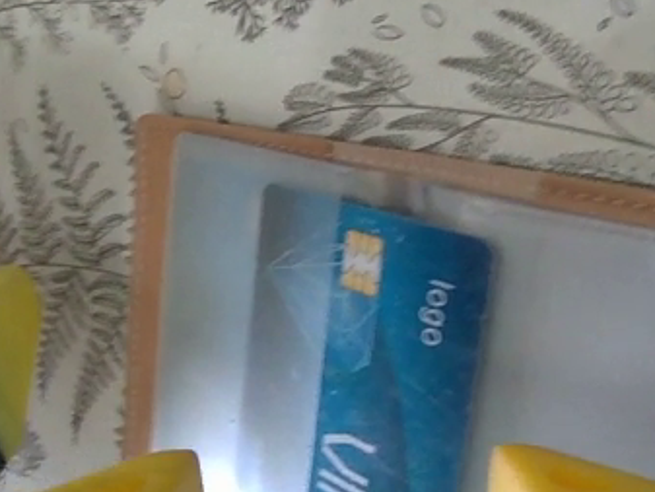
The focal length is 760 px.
**Question:** Give me the depth of the spot at column 234, row 263. A rough figure will do. Write numbers in words.
**Answer:** Eighteen centimetres.

**Question:** Quick one: depth of the spot at column 634, row 185? A rough figure will do. Write numbers in words.
**Answer:** Twelve centimetres.

**Question:** I want to know how far the spot at column 329, row 142 is from the camera. A rough figure will do. Write numbers in words.
**Answer:** Sixteen centimetres.

**Question:** Between the spot at column 634, row 185 and the spot at column 313, row 148, what's the distance? A rough figure will do. Write numbers in words.
**Answer:** Seven centimetres.

